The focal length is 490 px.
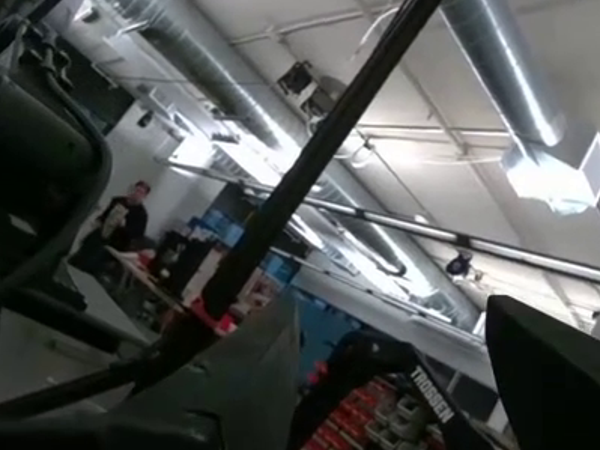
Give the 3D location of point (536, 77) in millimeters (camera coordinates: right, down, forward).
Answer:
(1182, -741, 2329)

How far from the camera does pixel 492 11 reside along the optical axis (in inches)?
81.40

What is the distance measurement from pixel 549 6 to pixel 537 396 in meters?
2.77

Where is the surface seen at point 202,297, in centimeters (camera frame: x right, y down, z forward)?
(-12.9, 9.7, 67.2)

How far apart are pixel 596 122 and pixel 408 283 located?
9.666 feet

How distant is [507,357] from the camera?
0.09 meters

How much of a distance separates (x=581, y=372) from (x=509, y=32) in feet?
8.03

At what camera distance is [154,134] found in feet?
17.94

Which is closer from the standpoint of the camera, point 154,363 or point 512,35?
point 154,363

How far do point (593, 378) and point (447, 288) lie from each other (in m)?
5.54

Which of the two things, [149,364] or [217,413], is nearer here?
[217,413]

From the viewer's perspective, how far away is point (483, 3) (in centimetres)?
203.9

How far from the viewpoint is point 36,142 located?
0.853 feet

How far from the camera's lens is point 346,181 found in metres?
5.22

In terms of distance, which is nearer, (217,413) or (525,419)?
(217,413)

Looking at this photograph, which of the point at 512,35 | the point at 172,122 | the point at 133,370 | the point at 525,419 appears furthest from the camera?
the point at 172,122

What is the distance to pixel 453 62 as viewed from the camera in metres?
2.98

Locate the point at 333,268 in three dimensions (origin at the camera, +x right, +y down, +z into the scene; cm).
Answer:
(38.8, 49.7, 556.4)

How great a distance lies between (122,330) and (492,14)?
1.95m

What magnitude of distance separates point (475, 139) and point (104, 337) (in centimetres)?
305.4

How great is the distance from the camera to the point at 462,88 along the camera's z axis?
3126 mm

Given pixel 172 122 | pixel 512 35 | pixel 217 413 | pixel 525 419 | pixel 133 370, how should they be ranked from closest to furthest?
pixel 217 413 → pixel 525 419 → pixel 133 370 → pixel 512 35 → pixel 172 122

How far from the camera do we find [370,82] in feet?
2.42
